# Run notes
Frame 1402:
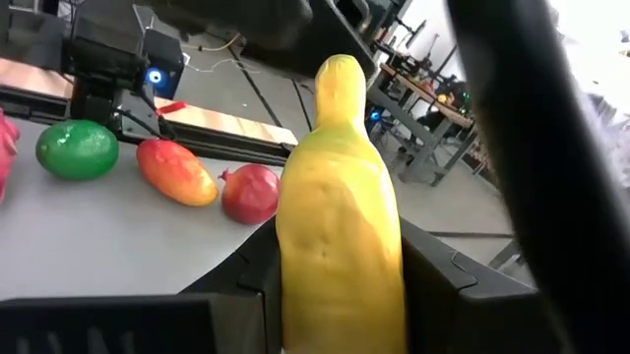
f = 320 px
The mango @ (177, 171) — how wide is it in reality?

5.9 cm.

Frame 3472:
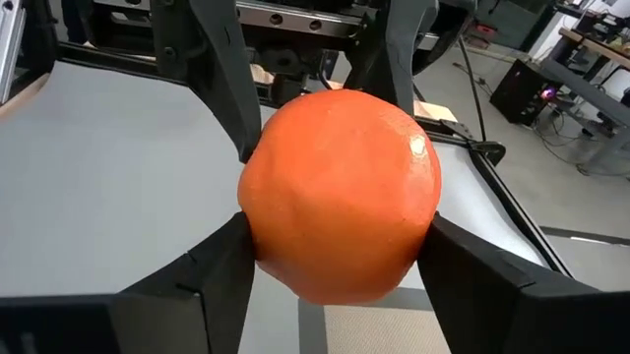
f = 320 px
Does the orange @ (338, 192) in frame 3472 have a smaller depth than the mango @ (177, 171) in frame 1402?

Yes.

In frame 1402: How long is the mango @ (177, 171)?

10.9 cm.

